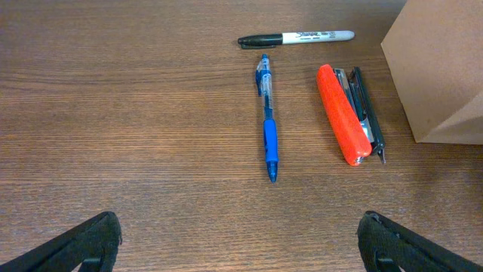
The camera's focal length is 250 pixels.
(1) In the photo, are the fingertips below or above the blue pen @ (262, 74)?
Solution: Below.
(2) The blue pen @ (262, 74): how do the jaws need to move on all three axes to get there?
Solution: Right by 21 mm, then up by 18 mm, then forward by 184 mm.
